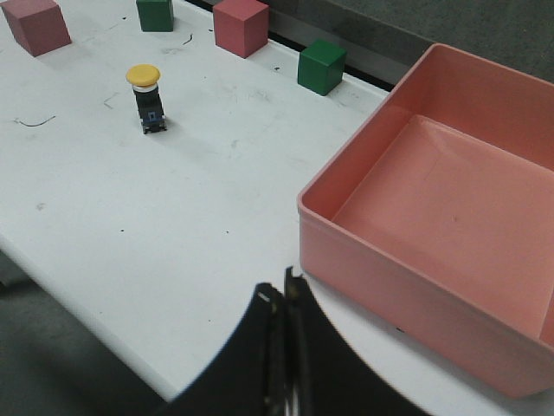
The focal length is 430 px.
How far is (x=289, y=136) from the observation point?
55.3 centimetres

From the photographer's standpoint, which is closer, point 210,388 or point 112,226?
point 210,388

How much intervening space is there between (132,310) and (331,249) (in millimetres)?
193

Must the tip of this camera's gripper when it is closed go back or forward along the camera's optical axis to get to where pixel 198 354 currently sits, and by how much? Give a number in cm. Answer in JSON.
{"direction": "forward", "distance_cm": 25.7}

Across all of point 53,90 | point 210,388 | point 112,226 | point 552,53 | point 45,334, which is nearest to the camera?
point 210,388

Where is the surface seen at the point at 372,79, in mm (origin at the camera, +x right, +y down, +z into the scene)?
(142, -171, 617)

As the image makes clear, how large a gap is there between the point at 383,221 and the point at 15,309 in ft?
3.431

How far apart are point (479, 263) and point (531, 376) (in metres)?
0.139

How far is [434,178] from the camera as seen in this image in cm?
51.0

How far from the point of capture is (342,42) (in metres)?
0.608

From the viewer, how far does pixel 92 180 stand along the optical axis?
19.27 inches

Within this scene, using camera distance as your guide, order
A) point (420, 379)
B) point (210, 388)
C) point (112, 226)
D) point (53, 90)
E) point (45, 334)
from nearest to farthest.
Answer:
point (210, 388), point (420, 379), point (112, 226), point (53, 90), point (45, 334)

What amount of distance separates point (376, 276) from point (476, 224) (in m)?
0.186

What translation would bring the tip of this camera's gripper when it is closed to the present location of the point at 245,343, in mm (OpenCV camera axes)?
(-9, -4, -35)

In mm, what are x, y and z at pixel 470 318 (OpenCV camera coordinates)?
(143, 88, 314)

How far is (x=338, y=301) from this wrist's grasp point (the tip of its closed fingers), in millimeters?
305

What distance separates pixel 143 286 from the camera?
1.348ft

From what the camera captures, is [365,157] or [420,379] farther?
[365,157]

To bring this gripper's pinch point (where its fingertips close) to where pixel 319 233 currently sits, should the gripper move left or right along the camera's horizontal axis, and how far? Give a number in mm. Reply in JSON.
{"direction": "right", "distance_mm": 35}

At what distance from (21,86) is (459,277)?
601 mm

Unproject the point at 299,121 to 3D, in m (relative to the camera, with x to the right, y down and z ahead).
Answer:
(0.033, -0.102, 0.569)

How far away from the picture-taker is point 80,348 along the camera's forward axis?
105.3cm

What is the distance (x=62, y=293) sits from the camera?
404 mm

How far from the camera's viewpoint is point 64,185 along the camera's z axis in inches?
19.03

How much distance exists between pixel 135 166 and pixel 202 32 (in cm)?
29.8

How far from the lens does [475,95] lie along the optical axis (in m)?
0.519

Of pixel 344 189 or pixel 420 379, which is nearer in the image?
pixel 420 379
